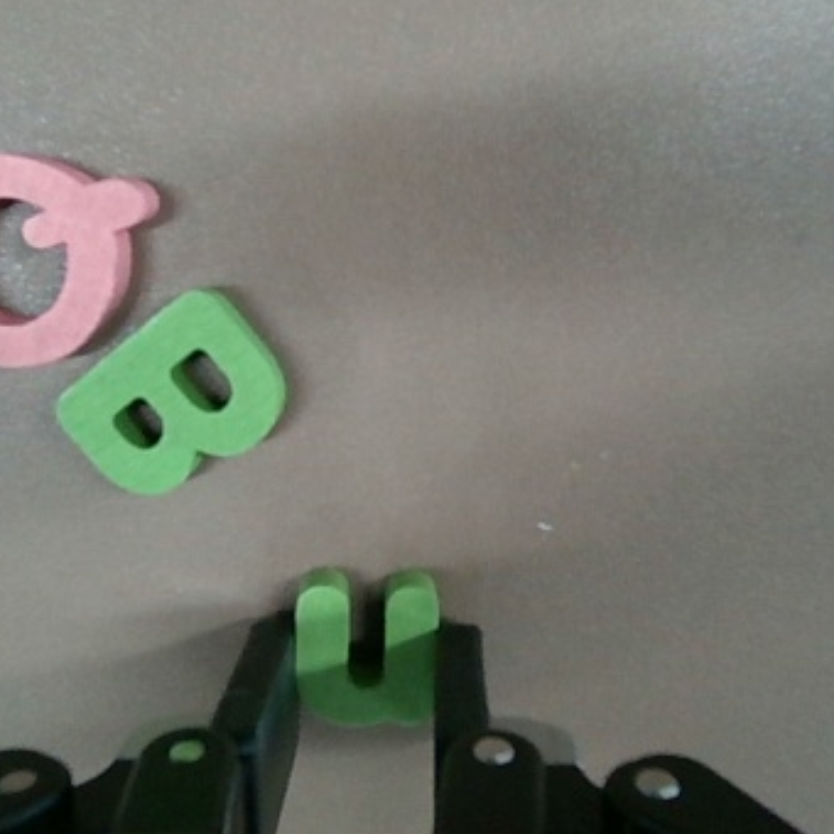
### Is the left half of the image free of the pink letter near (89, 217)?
no

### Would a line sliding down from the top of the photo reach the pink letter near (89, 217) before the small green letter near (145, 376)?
yes

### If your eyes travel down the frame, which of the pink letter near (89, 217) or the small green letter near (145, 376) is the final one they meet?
the small green letter

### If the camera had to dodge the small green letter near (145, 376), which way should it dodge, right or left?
right

